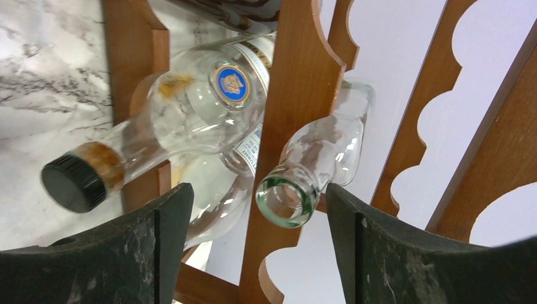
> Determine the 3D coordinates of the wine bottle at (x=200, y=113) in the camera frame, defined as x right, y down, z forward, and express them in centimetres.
(-5.0, -2.9, 19.8)
